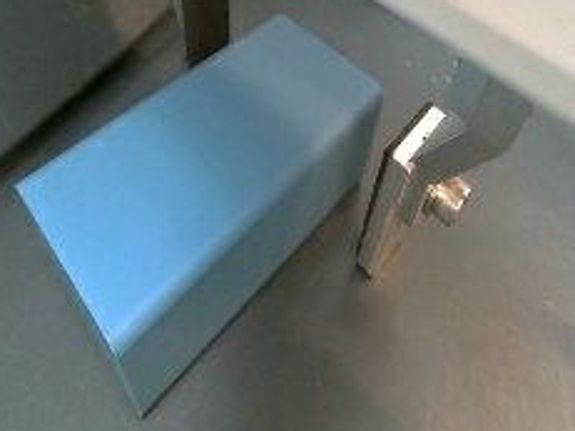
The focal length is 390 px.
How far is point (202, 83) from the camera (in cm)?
12.4
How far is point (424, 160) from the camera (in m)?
0.103
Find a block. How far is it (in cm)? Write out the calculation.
Location: (168, 217)
Edge pixels: (80, 299), (379, 100)
Span in the image = sqrt((379 - 80)^2 + (299 - 100)^2) = 359 px
Physical span: about 9.7 cm
Depth = focal length * physical span / span in the image = 390 * 9.7 / 359 = 10.5 cm
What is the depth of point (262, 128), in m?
0.114
